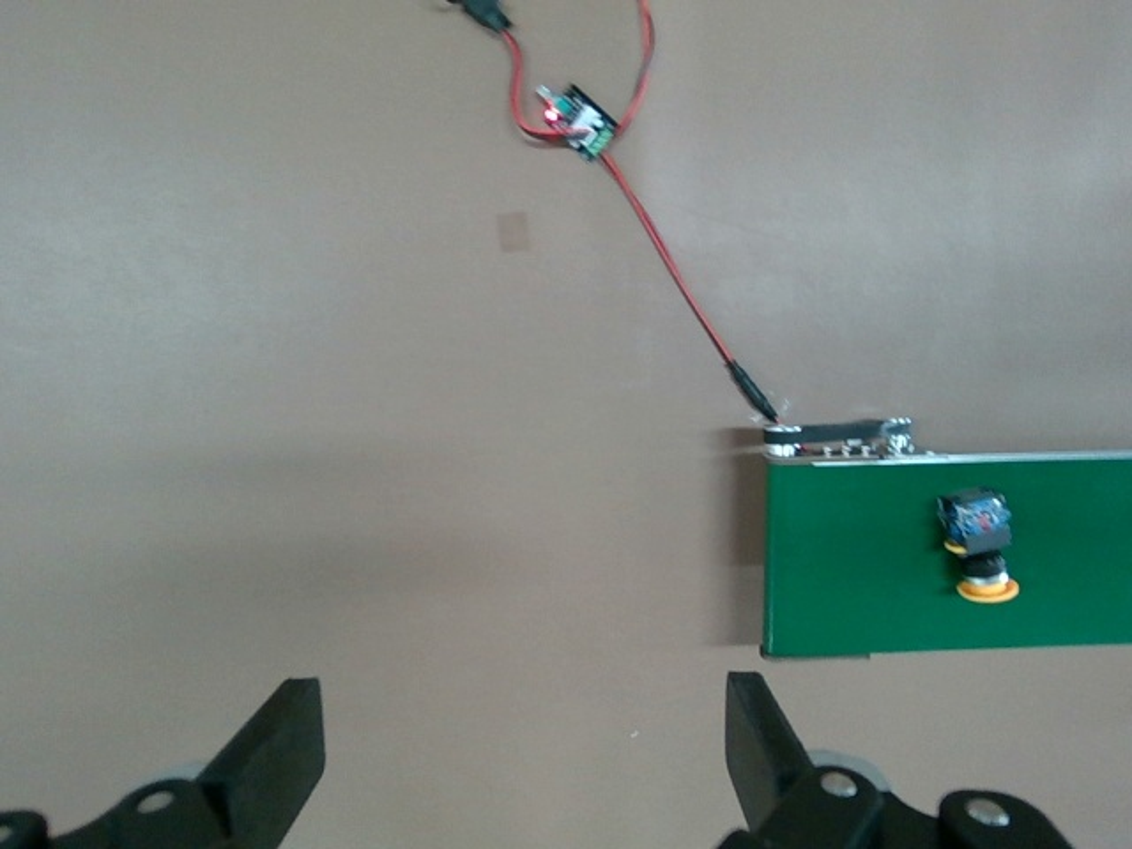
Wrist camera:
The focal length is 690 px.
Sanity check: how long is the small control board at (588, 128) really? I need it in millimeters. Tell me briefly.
Taking its longest dimension, the small control board at (588, 128) measures about 65 mm.

